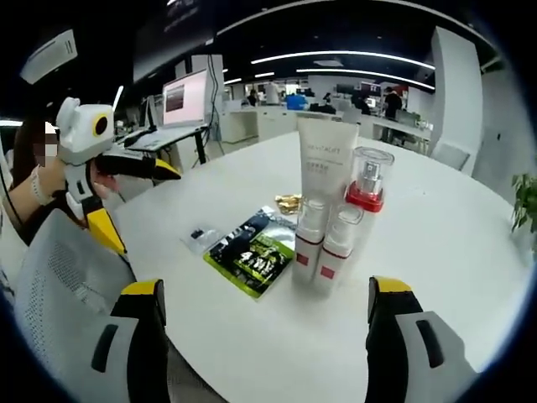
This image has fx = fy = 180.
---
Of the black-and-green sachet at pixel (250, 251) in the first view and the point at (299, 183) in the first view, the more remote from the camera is the point at (299, 183) in the first view.
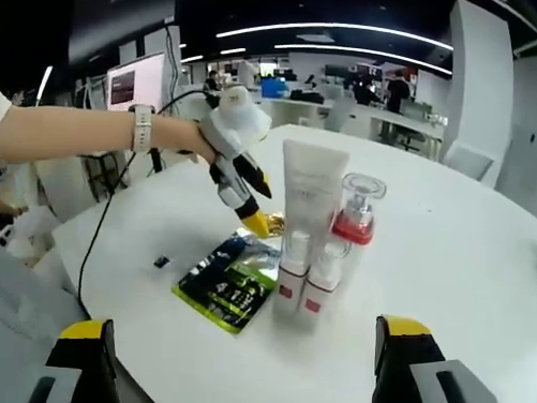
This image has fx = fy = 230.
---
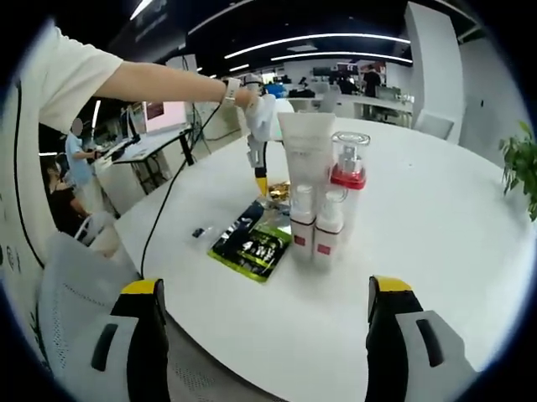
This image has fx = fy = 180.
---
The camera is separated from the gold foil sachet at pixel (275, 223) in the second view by 41.0 cm.
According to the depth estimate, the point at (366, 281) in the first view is 20.0 cm from the camera.
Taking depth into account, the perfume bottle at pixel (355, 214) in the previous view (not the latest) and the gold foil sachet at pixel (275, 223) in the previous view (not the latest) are 23.4 cm apart.
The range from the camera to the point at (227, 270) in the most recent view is 24.5 cm.
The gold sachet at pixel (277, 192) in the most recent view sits 38.3 cm from the camera.
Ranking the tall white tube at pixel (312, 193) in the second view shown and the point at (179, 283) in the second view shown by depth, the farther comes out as the point at (179, 283) in the second view shown.
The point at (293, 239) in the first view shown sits 27.9 cm from the camera.
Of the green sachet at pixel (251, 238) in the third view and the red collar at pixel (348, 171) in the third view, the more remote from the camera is the green sachet.
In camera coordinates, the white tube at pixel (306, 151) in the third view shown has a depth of 17.9 cm.
